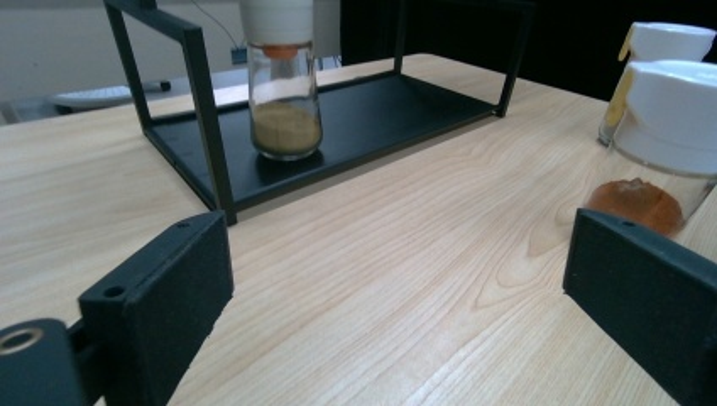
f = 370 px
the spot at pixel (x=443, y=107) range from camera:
53 centimeters.
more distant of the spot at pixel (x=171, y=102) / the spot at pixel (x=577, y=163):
The spot at pixel (x=171, y=102).
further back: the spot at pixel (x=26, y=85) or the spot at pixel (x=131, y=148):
The spot at pixel (x=26, y=85).
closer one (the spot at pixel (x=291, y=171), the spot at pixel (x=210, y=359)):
The spot at pixel (x=210, y=359).
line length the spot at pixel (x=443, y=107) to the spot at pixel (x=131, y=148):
41 centimeters.
